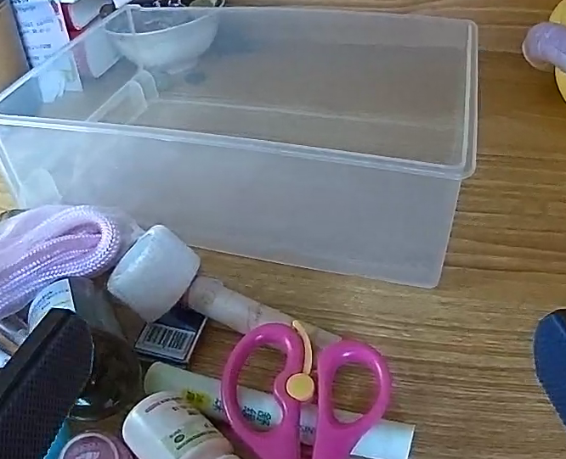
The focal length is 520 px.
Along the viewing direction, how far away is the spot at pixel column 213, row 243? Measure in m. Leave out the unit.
0.267
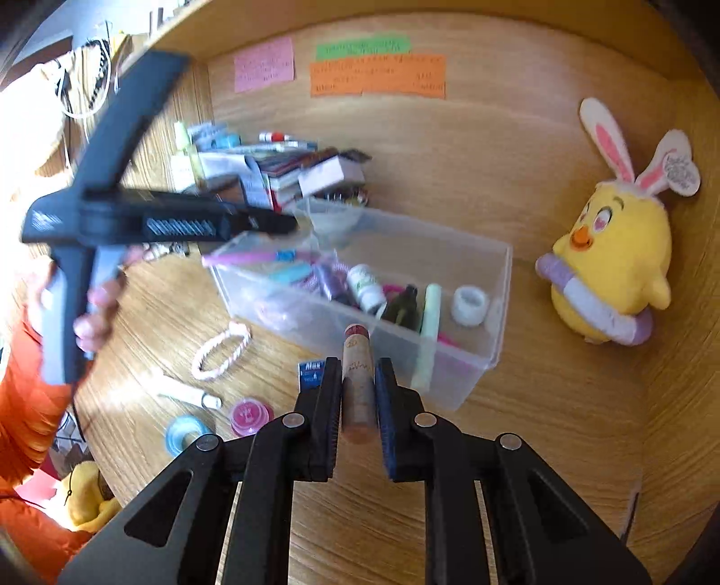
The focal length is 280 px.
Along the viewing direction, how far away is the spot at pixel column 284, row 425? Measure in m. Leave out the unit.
0.074
